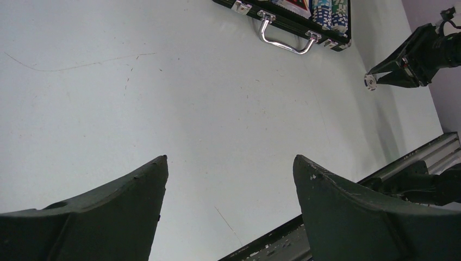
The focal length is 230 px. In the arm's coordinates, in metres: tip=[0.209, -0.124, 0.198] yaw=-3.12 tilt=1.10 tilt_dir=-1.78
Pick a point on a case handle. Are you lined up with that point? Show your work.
Case handle: pixel (268, 16)
Going straight down, the gripper lands at: (173, 167)
Gap right in the image ≈ 0.140 m
Gap up in the image ≈ 0.251 m
Image right, in the arm's axes = (cos(yaw), sin(yaw)) = (cos(-3.12), sin(-3.12)) = (-1.000, -0.022)
Image up, in the arm's axes = (-sin(yaw), cos(yaw)) = (0.022, -1.000)
Move = gap right · image right + gap up · image up = 0.140 · (-1.000, -0.022) + 0.251 · (0.022, -1.000) = (-0.134, -0.254) m
Target = tip + move = (0.209, -0.124) + (-0.134, -0.254) = (0.075, -0.378) m
Distance to move = √((-0.134)² + (-0.254)²) = 0.287 m
Lined up (within 0.02 m)? 0.287 ≥ 0.02, so no
